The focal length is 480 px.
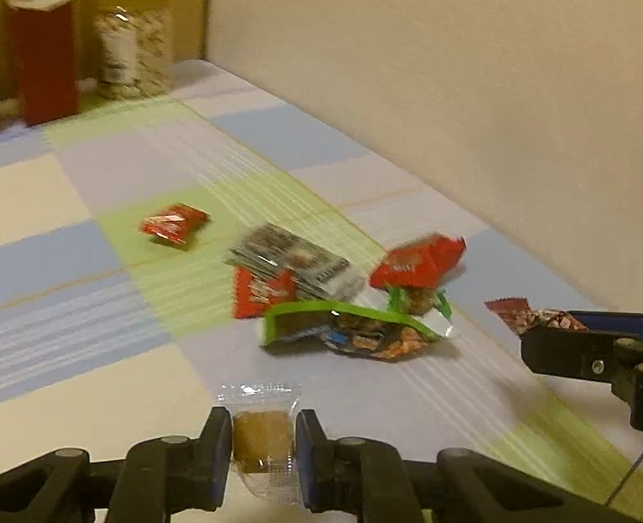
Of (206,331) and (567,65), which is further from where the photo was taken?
(567,65)

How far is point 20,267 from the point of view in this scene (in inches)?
11.42

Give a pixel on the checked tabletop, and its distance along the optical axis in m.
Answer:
(20,294), 0.270 m

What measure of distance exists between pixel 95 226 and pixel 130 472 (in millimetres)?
300

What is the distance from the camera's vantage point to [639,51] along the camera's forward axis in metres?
0.269

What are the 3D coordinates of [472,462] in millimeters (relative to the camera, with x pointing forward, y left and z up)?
(90, -32, -40)

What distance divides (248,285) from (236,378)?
0.059 metres

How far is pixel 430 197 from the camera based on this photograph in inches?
17.48

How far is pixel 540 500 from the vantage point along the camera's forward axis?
7.4 cm

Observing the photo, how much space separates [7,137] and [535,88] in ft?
1.734

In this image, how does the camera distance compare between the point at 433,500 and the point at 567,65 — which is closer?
the point at 433,500

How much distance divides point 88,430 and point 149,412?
33 mm

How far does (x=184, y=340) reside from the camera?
26.6 cm

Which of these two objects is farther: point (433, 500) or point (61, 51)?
point (61, 51)

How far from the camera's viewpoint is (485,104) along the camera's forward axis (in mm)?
393

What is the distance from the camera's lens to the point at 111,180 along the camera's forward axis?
392 mm

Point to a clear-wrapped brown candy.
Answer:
(261, 443)

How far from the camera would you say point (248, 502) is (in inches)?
7.67

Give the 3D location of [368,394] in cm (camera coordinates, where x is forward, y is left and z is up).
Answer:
(25.5, -2.6, -7.2)
